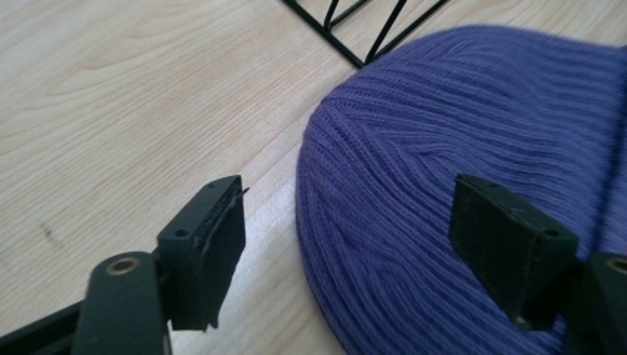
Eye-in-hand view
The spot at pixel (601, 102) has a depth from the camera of 16.7 centimeters.
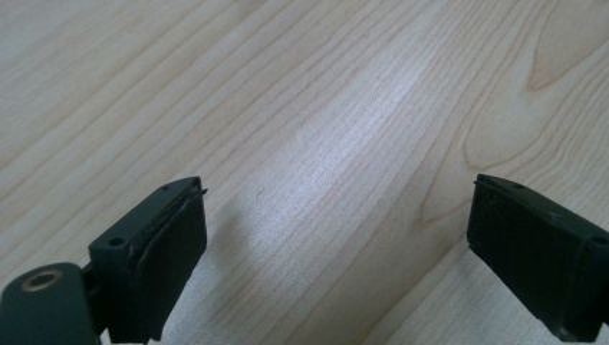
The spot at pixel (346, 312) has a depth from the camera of 10.1 centimeters.
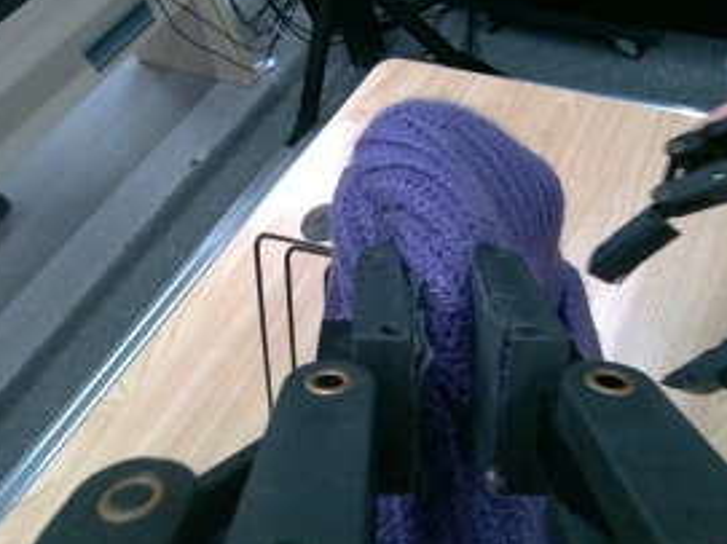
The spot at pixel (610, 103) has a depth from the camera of 57.9 centimeters.
